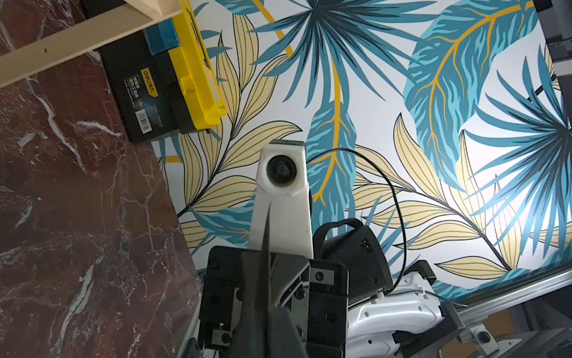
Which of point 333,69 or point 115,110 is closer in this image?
point 115,110

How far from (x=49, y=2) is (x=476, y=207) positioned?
0.975 meters

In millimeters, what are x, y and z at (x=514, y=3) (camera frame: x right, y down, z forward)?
(539, -392, 760)

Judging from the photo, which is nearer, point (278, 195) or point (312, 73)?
point (278, 195)

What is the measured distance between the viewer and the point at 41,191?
35.4cm

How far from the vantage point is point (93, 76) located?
538 mm

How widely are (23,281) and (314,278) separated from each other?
0.279m

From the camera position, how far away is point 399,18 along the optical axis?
2.467ft

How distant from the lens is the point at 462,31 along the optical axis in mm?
765

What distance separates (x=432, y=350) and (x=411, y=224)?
36.8 cm

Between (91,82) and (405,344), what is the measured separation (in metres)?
0.635

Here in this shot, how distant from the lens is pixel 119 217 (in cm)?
50.1

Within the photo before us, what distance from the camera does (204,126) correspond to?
1.975ft

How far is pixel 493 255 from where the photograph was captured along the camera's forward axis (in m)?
0.862

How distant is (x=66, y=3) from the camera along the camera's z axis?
1.671ft

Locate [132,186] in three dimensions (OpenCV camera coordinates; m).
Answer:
(-0.277, 0.011, 0.568)

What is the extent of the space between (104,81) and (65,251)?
13.17 inches

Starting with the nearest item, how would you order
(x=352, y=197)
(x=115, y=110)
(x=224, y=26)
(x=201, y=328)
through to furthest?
(x=201, y=328)
(x=115, y=110)
(x=224, y=26)
(x=352, y=197)

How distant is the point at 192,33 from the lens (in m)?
0.593

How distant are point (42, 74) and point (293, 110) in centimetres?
50.8

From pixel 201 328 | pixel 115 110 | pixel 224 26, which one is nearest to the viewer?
pixel 201 328

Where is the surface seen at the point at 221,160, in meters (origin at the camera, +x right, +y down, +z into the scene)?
(-0.163, -0.046, 0.788)

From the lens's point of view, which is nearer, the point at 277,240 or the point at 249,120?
the point at 277,240
